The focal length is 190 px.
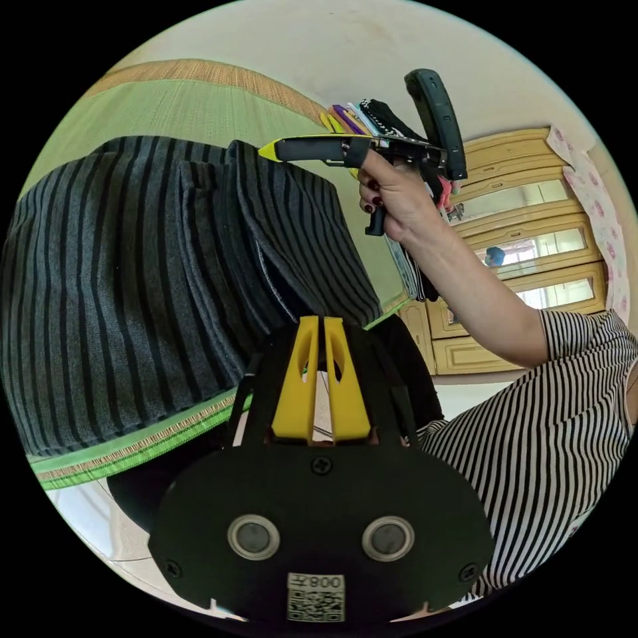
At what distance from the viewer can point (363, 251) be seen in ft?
1.890

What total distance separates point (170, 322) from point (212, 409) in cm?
12.8

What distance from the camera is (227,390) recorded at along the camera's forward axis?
0.218 metres

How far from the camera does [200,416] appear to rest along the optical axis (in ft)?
0.659

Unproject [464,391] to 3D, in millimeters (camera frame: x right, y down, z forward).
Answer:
(1624, 756, 1671)

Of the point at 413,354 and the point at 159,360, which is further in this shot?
the point at 413,354

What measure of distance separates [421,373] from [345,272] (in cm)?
38.4

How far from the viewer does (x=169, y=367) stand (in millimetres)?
168

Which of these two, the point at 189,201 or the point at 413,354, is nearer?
the point at 189,201

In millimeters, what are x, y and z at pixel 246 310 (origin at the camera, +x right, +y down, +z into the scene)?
(-103, -21, 244)

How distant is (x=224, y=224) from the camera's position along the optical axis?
0.749 ft

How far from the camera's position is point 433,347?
1.875 meters

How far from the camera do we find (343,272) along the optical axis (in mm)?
389

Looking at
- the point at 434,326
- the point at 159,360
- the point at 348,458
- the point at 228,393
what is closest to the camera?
the point at 348,458

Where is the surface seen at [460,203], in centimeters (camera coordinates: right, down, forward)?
(130.6, -113.9, 122.4)

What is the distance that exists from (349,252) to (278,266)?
201 mm

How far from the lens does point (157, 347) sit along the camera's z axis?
0.530 ft

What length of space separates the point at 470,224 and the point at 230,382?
2.056 meters

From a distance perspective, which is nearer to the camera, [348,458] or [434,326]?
[348,458]

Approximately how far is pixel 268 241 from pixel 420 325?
199.8 cm

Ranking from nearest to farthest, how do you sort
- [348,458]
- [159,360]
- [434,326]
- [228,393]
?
[348,458] → [159,360] → [228,393] → [434,326]

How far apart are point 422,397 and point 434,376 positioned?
1978mm

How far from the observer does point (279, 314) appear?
27.1 cm
